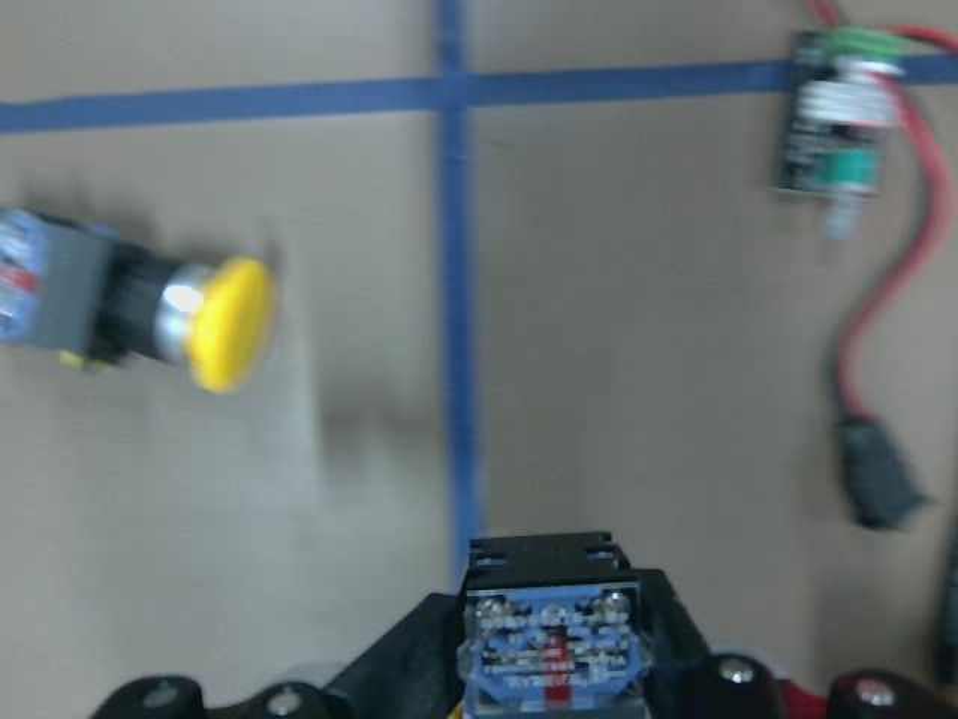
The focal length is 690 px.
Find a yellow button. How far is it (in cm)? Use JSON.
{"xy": [231, 325], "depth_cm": 18.9}
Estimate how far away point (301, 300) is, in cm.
21.8
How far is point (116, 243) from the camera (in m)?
0.190
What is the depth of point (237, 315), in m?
0.190
